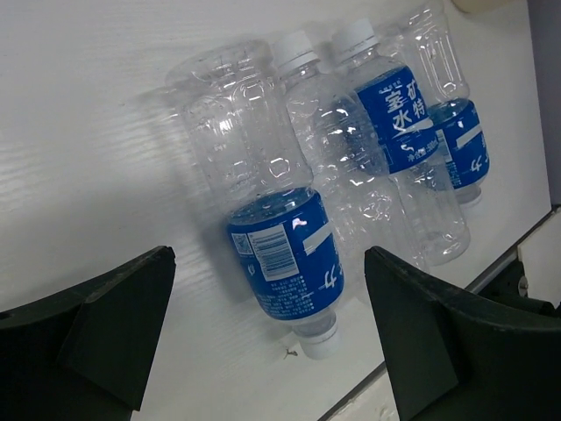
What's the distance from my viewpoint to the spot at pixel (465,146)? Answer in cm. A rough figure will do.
29
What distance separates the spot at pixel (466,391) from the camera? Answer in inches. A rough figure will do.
3
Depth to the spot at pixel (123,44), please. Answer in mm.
195
